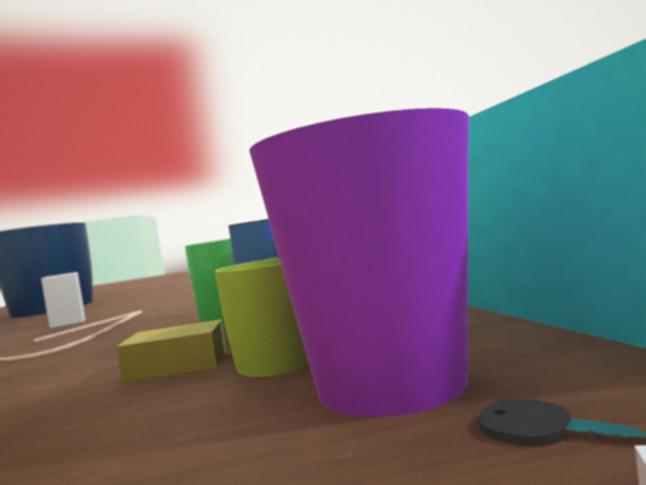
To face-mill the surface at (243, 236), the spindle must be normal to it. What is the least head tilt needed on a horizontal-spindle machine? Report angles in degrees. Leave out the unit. 1
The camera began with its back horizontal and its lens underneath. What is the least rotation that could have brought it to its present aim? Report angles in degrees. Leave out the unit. 87
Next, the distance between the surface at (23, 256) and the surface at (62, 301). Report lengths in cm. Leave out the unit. 17.9
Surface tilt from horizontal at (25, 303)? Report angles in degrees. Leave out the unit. 82
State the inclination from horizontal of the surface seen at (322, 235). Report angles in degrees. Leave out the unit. 83
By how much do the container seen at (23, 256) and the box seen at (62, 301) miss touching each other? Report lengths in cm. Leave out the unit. 14.8
